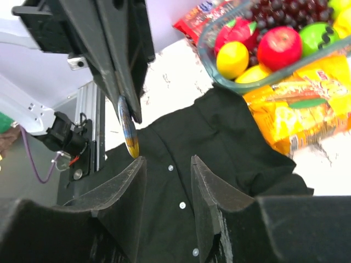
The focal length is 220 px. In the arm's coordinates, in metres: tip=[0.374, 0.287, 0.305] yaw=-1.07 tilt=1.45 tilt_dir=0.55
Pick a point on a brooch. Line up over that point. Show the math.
Brooch: at (129, 131)
Going straight down, the gripper lands at: (238, 224)
Gap right in the image ≈ -0.010 m
Gap up in the image ≈ 0.008 m
Image right, in the arm's axes = (cos(yaw), sin(yaw)) = (cos(-1.07), sin(-1.07)) = (0.480, -0.877)
Image up, in the arm's axes = (-sin(yaw), cos(yaw)) = (0.877, 0.480)
Move = gap right · image right + gap up · image up = -0.010 · (0.480, -0.877) + 0.008 · (0.877, 0.480) = (0.002, 0.013) m
Goal = tip + move = (0.374, 0.287) + (0.002, 0.013) = (0.376, 0.300) m
Distance to move = √(0.002² + 0.013²) = 0.013 m
Already lined up (within 0.02 m)? 0.013 < 0.02, so yes
